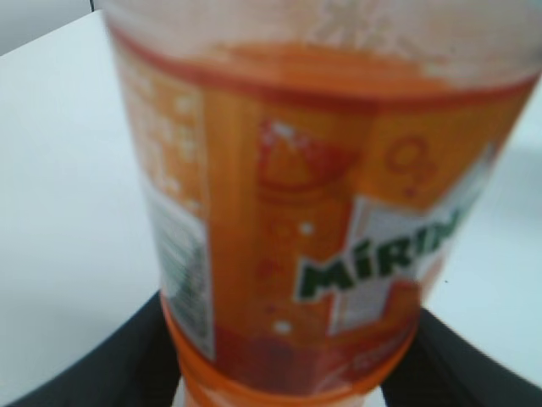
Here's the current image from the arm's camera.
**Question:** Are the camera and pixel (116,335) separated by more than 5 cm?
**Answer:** Yes.

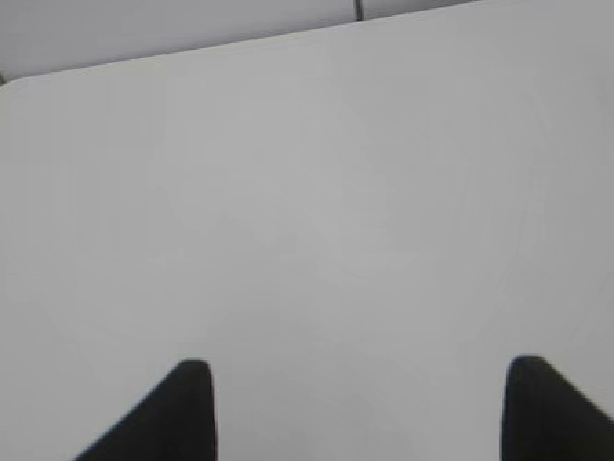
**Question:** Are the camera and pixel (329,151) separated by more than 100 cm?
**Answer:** No.

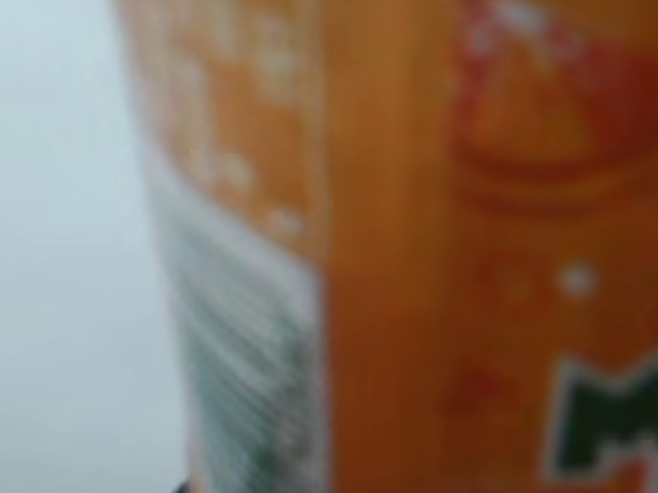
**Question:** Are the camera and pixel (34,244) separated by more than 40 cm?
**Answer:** No.

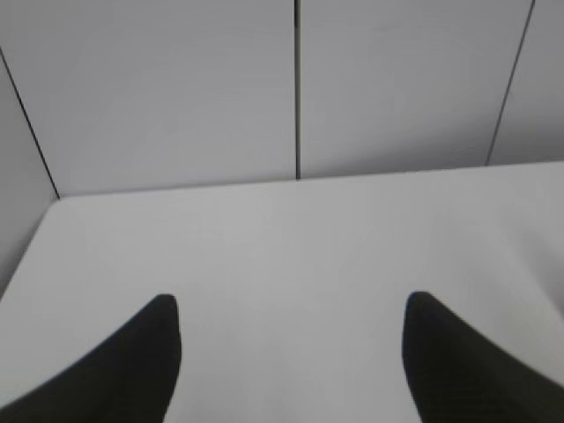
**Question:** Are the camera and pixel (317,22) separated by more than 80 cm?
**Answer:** No.

